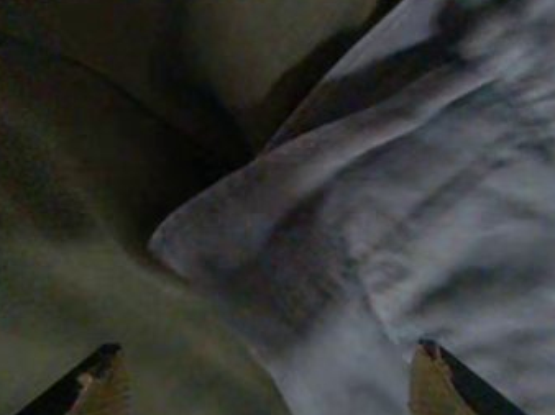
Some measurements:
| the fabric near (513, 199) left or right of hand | right |
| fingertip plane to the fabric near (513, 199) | 0.046 m |
